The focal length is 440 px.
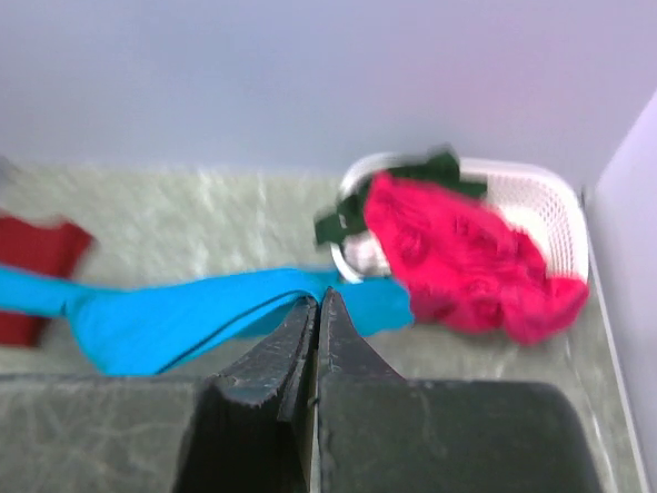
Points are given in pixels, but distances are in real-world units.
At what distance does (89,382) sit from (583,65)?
70.9 cm

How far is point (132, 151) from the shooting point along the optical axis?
0.855 m

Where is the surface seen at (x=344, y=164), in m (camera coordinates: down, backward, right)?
(-0.151, -0.805, 0.029)

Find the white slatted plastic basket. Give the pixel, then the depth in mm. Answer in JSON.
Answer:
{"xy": [534, 198], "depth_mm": 695}

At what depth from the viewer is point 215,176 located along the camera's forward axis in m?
0.856

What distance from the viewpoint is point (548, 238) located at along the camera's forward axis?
0.678 meters

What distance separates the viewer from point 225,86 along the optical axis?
697 millimetres

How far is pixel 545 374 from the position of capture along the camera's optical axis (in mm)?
600

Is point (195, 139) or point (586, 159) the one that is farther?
point (195, 139)

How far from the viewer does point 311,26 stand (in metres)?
0.593

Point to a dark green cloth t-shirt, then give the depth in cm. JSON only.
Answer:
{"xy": [444, 165], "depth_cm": 69.3}

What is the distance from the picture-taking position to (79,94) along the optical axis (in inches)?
29.55

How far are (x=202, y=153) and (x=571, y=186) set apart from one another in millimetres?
682

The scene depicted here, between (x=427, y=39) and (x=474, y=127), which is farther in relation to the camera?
(x=474, y=127)

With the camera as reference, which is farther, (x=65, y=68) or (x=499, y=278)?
(x=65, y=68)

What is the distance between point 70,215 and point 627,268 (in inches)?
37.64

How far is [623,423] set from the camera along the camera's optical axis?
55.9 cm

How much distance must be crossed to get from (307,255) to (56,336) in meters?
0.420

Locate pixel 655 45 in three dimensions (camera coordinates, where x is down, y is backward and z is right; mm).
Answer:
(-258, -546, 420)

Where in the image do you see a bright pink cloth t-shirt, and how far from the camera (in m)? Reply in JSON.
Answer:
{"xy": [461, 259], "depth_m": 0.594}
